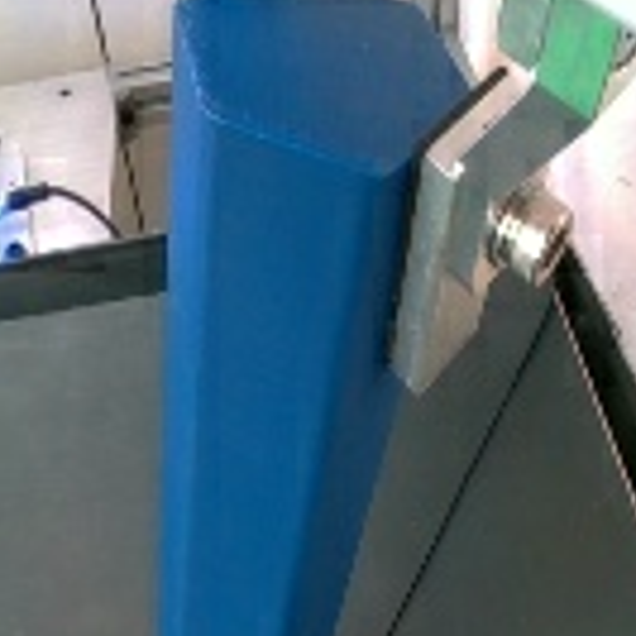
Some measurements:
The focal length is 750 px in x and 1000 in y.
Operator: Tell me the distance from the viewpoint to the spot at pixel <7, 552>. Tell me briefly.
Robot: Around 327 mm.
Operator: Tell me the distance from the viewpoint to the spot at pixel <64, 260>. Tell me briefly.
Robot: Around 379 mm.
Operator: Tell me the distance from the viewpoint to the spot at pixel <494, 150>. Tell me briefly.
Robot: Around 107 mm.
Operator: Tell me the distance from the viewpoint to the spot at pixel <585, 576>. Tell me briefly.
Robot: Around 281 mm.
